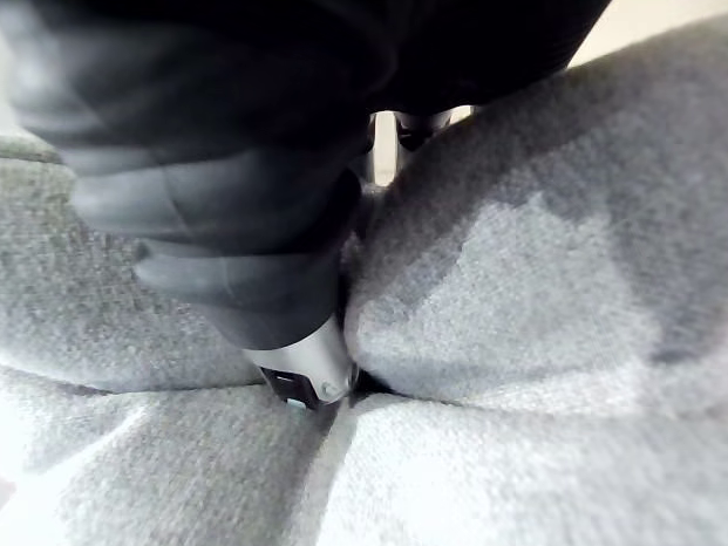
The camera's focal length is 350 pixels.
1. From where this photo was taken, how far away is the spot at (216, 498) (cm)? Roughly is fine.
Close to 7 cm.
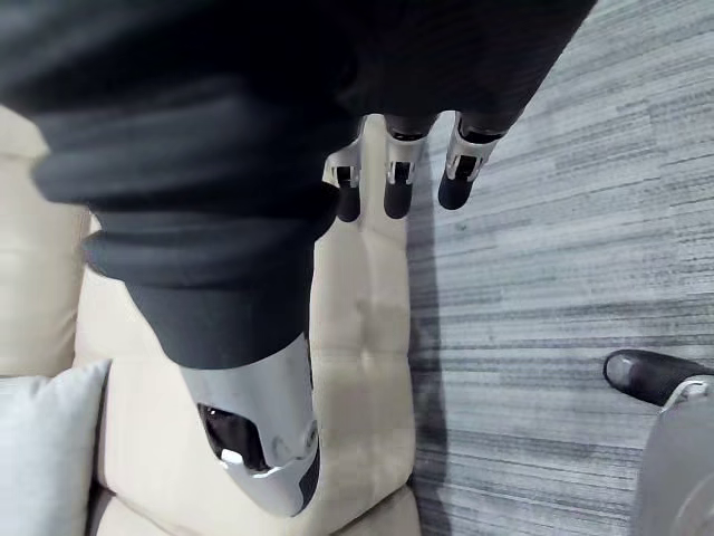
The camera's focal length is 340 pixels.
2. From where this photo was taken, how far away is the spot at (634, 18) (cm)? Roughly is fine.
Close to 58 cm.
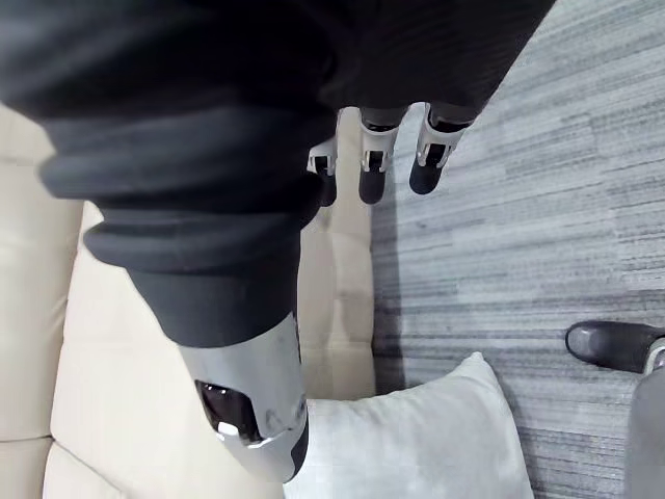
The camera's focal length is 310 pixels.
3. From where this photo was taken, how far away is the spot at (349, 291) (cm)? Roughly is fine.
Close to 64 cm.
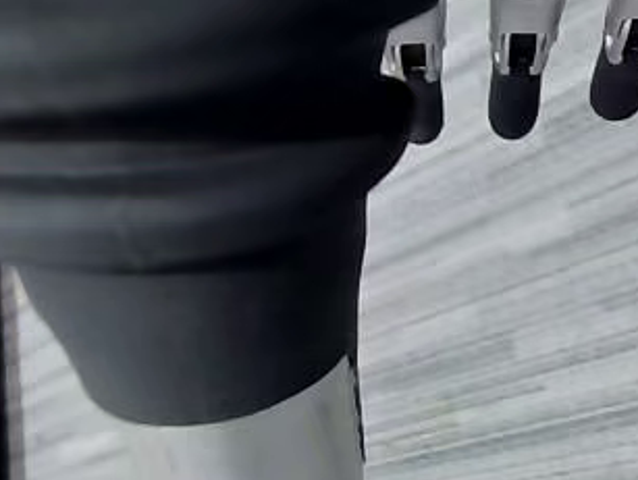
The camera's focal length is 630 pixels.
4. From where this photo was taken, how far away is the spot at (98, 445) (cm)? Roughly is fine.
Close to 115 cm.
